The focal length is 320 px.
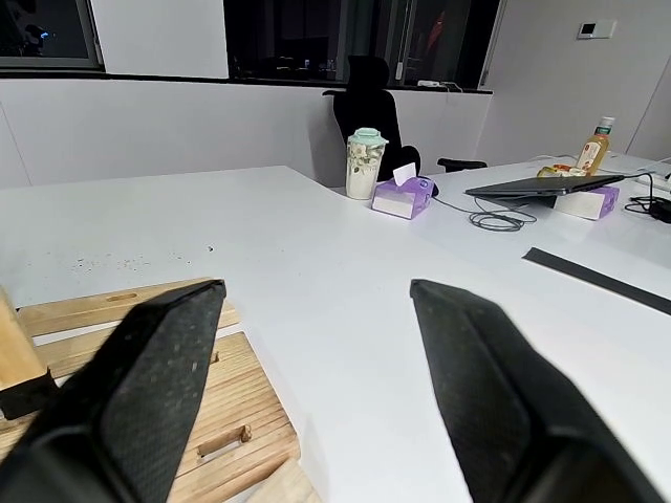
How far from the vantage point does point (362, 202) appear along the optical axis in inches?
29.99

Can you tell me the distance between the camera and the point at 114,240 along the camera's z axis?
0.54 metres

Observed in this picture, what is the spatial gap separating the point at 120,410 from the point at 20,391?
0.27 m

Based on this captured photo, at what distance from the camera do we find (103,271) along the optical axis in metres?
0.46

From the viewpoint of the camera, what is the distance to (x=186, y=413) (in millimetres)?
77

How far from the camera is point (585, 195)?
2.417ft

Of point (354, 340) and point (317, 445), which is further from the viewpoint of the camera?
point (354, 340)

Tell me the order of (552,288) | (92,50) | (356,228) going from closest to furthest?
(552,288) < (356,228) < (92,50)

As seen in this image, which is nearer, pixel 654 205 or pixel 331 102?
pixel 654 205

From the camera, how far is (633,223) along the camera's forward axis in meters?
0.74

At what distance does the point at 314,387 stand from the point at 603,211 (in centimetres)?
83.4

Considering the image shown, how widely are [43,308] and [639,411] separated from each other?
0.64 metres

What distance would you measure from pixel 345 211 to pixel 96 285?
47.4cm

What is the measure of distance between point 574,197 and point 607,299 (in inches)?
15.56

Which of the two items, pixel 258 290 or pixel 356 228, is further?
pixel 356 228

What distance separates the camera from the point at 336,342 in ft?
1.20

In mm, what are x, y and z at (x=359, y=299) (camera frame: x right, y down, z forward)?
(44, 40, 438)

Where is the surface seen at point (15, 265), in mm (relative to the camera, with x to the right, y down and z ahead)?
(-459, -7, 464)

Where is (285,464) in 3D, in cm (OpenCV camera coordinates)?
(-3.1, 14.6, 23.9)

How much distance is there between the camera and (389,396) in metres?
0.31

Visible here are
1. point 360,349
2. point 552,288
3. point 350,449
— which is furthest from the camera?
point 552,288

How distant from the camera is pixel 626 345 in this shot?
1.271ft

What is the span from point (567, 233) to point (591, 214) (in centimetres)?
13.6
